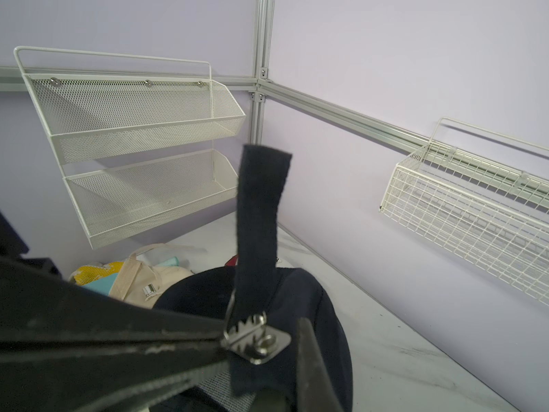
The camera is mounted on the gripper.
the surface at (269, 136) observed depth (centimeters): 73.6
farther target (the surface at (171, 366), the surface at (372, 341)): surface at (372, 341)
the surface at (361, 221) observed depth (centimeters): 58.3
